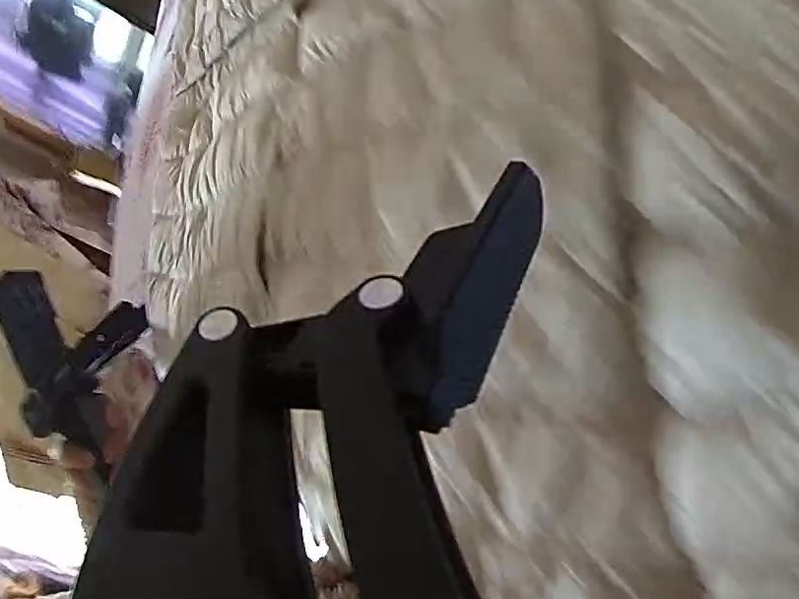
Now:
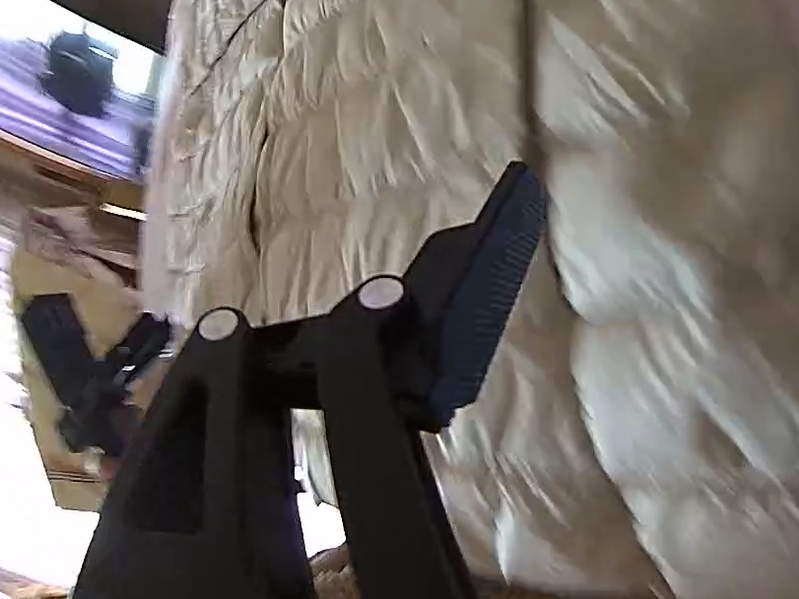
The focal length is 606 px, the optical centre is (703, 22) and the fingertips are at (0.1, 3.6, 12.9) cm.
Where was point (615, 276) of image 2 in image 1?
[723, 376]
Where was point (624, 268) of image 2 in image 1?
[734, 369]
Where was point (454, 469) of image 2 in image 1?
[509, 542]
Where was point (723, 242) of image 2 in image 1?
out of view
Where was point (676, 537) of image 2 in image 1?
out of view
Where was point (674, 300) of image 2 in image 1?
[787, 401]
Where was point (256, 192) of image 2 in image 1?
[266, 223]
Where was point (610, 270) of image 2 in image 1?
[718, 370]
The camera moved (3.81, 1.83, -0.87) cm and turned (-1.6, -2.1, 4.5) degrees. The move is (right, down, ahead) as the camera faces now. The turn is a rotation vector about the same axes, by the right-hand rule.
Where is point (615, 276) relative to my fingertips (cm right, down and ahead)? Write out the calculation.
In image 1: (723, 376)
Lens distortion: too large to triangulate
Estimated depth ~ 14.4 cm
Right of the camera ~ -2.3 cm
Down from the camera ~ 6.5 cm
Offset = (right, down, depth) - fingertips = (-2.3, 6.5, 14.4) - (0.1, 3.6, 12.9) = (-2.4, 2.9, 1.5) cm
Would closing now pinch that exact spot? no
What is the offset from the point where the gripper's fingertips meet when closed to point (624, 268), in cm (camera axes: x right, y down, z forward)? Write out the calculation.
In image 1: (734, 369)
Lens distortion: too large to triangulate
Estimated depth ~ 14.4 cm
Right of the camera ~ -2.0 cm
Down from the camera ~ 6.3 cm
Offset = (right, down, depth) - fingertips = (-2.0, 6.3, 14.4) - (0.1, 3.6, 12.9) = (-2.1, 2.7, 1.5) cm
Would closing now pinch that exact spot? no
